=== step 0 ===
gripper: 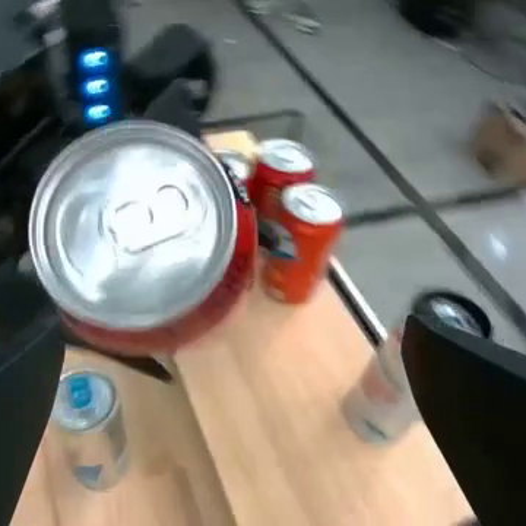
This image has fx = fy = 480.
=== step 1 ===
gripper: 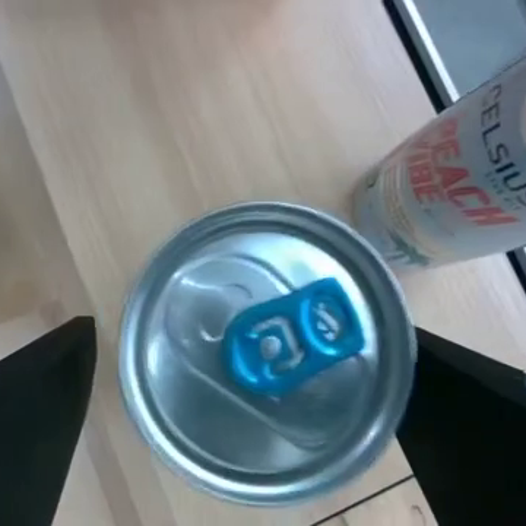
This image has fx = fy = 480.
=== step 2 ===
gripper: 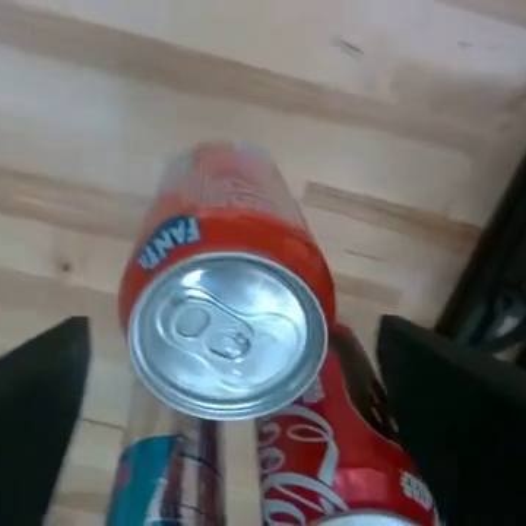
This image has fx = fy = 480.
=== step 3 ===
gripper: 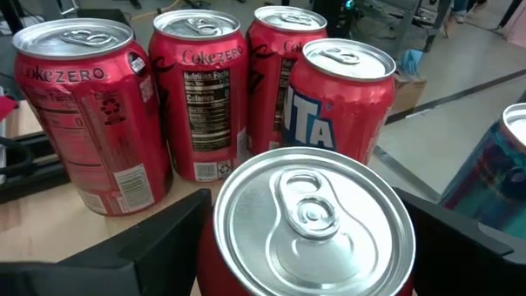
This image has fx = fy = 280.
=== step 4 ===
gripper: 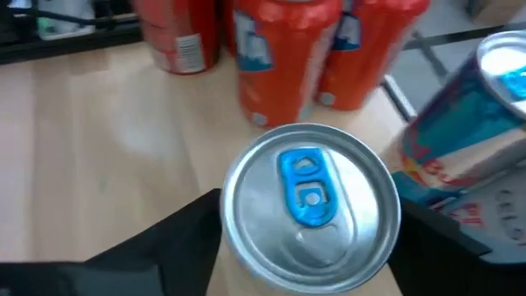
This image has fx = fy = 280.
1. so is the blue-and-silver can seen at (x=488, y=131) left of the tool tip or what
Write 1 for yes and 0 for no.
0
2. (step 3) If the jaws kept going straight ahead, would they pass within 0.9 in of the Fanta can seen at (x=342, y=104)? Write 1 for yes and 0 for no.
0
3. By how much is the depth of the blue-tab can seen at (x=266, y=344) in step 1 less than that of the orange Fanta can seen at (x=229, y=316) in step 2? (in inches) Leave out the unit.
1.7
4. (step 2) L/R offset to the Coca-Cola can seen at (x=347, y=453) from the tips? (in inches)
right by 1.7
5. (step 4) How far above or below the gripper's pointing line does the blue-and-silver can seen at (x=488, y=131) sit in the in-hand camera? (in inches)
up by 0.9
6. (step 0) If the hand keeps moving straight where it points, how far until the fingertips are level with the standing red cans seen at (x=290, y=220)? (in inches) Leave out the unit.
12.7
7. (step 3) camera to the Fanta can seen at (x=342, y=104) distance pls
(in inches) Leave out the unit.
5.9
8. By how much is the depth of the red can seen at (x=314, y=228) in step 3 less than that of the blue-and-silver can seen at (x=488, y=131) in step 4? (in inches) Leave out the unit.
1.9
